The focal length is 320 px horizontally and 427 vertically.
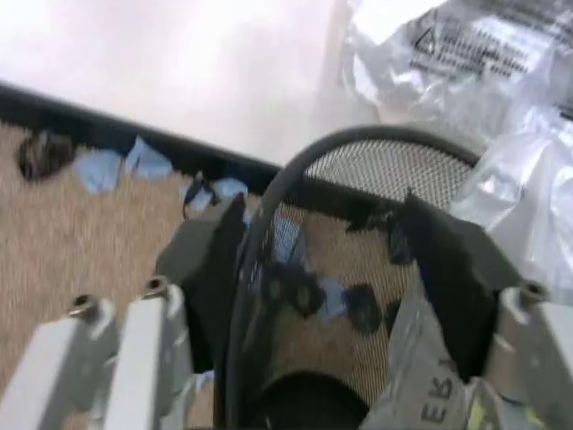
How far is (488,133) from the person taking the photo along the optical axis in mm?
321

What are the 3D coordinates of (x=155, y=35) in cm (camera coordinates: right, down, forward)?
(-14.7, -15.2, 37.1)

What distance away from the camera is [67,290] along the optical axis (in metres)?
0.367

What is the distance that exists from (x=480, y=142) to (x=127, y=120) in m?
0.429

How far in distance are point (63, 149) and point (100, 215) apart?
96 mm

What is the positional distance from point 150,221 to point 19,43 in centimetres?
20.9

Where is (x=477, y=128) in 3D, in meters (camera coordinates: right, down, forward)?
(0.192, -0.065, 0.318)

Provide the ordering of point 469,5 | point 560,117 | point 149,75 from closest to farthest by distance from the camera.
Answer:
point 469,5
point 560,117
point 149,75

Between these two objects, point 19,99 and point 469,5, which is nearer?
point 469,5

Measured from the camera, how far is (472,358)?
0.297ft

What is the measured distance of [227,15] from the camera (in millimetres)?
353

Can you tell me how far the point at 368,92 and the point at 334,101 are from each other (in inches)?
4.13

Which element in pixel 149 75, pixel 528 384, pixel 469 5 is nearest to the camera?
pixel 528 384

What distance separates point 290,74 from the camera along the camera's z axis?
388 mm

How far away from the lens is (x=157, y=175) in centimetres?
46.9

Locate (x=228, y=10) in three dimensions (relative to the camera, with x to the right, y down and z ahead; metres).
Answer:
(-0.061, -0.164, 0.350)

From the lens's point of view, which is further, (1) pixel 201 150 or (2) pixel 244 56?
(1) pixel 201 150

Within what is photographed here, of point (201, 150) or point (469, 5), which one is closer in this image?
point (469, 5)

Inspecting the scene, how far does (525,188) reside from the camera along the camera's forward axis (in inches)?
7.47

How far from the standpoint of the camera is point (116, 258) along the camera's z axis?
398 millimetres

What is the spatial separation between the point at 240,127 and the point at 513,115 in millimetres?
311

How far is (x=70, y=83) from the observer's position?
413 millimetres
